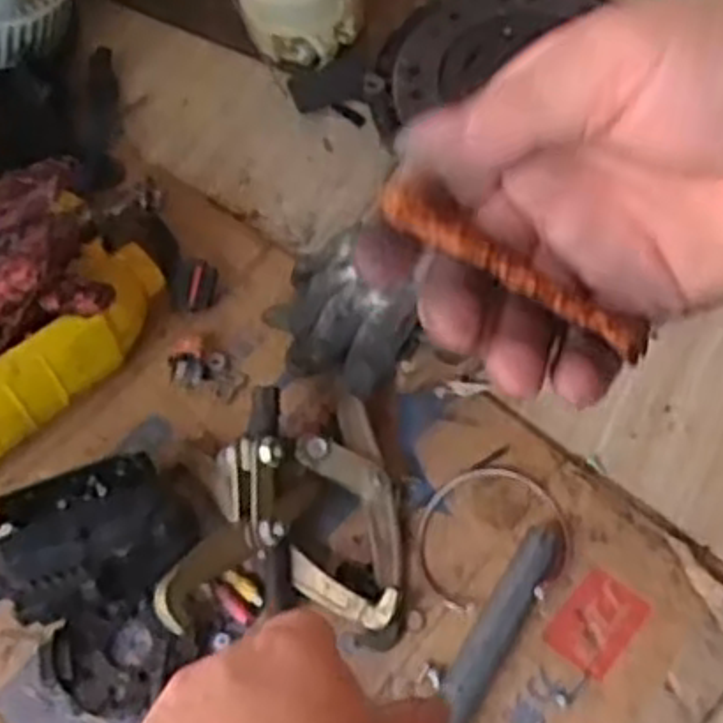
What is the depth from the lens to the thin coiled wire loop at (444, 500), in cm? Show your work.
Edge pixels: (417, 571), (545, 487)
Physical span across the view ≈ 10.3 cm
Span in pixels = √((545 - 417)² + (571 - 487)²) = 153 px
Focal length ≈ 1100 px
Distance from the camera = focal length · physical span / span in pixels = 1100 · 10.3 / 153 = 74.1 cm
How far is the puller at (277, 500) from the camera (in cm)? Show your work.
Edge pixels: (271, 386), (271, 615)
Physical span across the view ≈ 14.3 cm
Span in pixels = 615 - 386 = 229 px
Distance from the camera = focal length · physical span / span in pixels = 1100 · 14.3 / 229 = 68.7 cm
